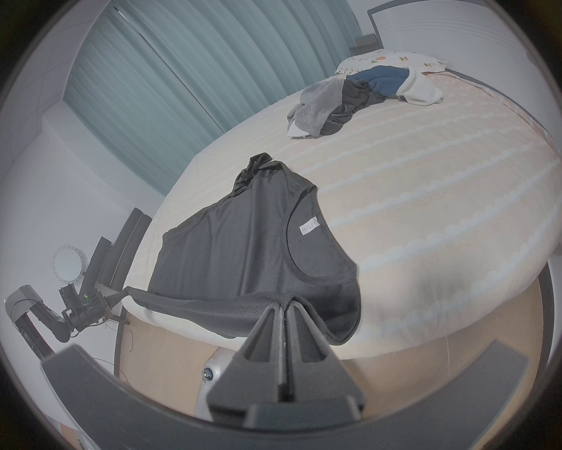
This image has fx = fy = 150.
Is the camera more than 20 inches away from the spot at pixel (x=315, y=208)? no
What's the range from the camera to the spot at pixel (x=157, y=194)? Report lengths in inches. 82.9
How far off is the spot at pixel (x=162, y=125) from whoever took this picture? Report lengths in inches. 50.9
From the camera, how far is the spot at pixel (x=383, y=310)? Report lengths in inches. 5.2
